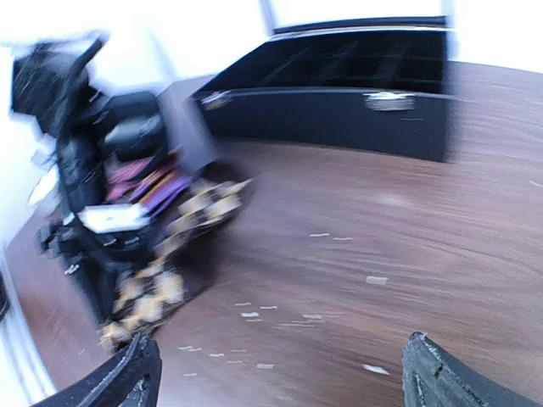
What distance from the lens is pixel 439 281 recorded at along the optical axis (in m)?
0.18

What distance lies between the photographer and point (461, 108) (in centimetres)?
31.9

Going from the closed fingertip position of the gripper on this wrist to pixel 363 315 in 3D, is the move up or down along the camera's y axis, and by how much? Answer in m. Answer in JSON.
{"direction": "down", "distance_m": 0.026}

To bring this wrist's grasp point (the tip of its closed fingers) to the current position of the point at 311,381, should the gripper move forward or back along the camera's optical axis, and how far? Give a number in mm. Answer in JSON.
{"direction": "forward", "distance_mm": 72}

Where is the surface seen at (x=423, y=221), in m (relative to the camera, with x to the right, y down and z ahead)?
(0.127, 0.017, 0.224)

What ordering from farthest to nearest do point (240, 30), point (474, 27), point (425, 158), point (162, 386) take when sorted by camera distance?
point (240, 30)
point (474, 27)
point (425, 158)
point (162, 386)

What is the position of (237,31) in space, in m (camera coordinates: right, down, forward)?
(-0.098, -0.430, 0.637)

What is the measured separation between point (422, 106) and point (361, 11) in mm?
326

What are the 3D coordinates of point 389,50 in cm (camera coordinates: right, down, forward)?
(19.1, -25.5, 41.3)

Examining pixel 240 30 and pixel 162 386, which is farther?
pixel 240 30

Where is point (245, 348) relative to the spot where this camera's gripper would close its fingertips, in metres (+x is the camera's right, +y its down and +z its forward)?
(-0.024, 0.054, 0.101)

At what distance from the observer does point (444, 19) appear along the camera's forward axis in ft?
1.13

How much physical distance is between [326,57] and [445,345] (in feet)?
1.55

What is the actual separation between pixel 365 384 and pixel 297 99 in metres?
0.28

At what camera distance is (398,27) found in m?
0.39

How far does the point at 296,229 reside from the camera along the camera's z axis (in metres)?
0.26

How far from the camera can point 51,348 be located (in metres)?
0.23

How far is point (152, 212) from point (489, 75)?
56.3 cm

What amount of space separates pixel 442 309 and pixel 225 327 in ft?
0.54

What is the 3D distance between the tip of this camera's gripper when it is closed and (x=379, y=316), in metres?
0.12

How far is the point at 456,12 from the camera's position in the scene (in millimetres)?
363

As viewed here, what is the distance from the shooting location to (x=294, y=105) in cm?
31.4

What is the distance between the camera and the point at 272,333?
0.20 metres

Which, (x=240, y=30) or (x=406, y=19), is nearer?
(x=406, y=19)

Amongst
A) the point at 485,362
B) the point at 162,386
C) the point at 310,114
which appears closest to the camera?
the point at 485,362

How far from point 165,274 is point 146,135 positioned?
0.14 meters

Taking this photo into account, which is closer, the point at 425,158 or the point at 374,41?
the point at 425,158
